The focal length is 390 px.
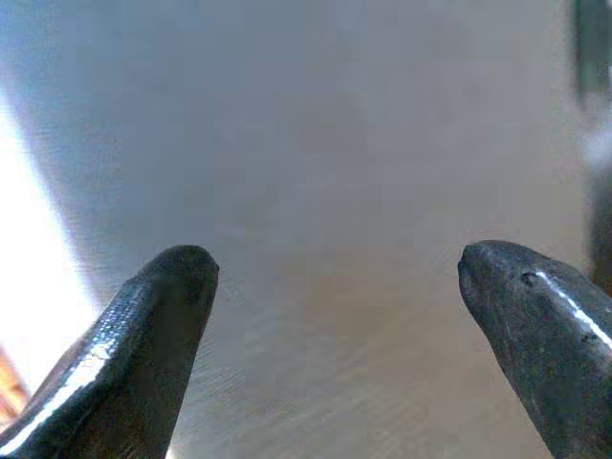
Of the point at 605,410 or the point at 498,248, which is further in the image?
the point at 498,248

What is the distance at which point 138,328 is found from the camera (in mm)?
63

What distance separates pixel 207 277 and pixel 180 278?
0.052 feet

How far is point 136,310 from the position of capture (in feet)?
0.217

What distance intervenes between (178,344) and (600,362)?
0.241ft

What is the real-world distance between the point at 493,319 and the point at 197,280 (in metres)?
0.066

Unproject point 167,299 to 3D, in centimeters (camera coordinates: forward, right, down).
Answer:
(7.3, -2.6, 1.5)

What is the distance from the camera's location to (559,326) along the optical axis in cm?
6.5

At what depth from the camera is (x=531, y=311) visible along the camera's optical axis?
7.1 cm

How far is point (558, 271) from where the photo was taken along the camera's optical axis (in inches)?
2.85

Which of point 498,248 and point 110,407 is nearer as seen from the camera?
point 110,407

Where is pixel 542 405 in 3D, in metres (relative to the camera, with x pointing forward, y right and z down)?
(0.070, 0.043, 0.033)

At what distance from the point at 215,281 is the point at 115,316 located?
3.9 cm

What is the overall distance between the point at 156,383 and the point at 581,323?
0.072 meters

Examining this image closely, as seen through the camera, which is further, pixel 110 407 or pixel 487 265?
pixel 487 265

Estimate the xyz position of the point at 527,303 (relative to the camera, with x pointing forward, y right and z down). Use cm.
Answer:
(7.2, 4.1, 1.5)

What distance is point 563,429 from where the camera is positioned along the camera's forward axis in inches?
2.59

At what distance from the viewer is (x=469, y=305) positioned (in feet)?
0.329

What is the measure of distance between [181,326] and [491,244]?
74mm

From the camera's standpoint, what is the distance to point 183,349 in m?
0.081

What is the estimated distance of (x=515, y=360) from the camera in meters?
0.076
